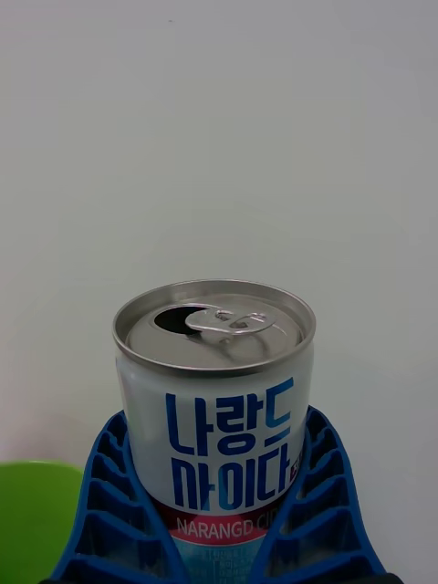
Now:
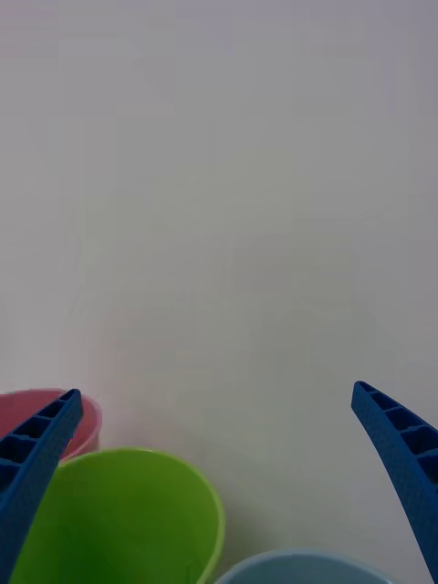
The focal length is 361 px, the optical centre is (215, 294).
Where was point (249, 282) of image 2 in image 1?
[162, 270]
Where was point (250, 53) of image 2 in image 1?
[164, 19]
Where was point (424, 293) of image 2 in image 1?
[338, 283]
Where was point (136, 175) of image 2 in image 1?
[38, 149]
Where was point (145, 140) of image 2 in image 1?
[48, 108]
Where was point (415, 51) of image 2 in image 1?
[330, 33]
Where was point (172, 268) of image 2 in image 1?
[79, 255]
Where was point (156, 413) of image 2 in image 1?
[62, 417]
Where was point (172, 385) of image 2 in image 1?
[79, 385]
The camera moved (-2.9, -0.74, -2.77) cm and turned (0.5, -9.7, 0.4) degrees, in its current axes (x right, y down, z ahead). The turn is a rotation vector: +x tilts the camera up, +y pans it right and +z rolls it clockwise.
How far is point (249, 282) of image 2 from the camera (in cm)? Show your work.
Same point in image 1: (162, 270)
Lens distortion: small
Corrected for the turn = (162, 270) rotated by (-0.5, 9.7, -0.4) degrees = (223, 274)
Disparity in x = 223 − 249 = -26 px
Pixels from centre = 223 − 215 = 8 px
Depth = (focal length × move right − pixels from centre × move ahead) ÷ disparity = (361 × (-2.9) − 8 × (-2.77)) ÷ (-26) = (-1046.9 − (-22.16)) ÷ (-26) = -1024.74 ÷ (-26) = 39.4 cm
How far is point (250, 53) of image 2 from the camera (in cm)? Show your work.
Same point in image 1: (164, 19)
Lens distortion: too large to triangulate
Depth by eye ≈ 37.0 cm
